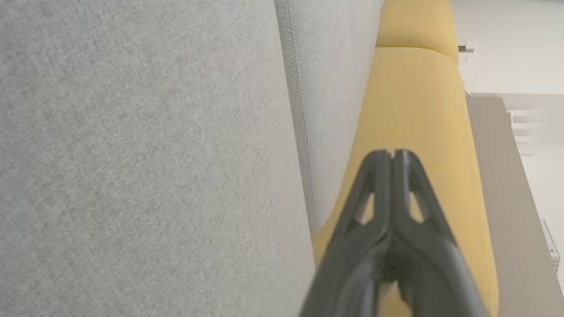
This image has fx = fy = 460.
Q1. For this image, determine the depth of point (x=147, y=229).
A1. Its depth is about 0.230 metres.

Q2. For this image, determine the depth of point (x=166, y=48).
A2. Its depth is about 0.236 metres.

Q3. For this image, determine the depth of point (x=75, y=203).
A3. Its depth is about 0.190 metres.

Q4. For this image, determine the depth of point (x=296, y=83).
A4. Its depth is about 0.655 metres.

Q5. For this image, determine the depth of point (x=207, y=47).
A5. Its depth is about 0.277 metres.

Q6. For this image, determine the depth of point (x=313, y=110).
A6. Its depth is about 0.700 metres.

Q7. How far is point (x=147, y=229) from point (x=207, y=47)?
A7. I get 0.108 metres.

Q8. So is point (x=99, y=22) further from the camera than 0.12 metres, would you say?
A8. yep

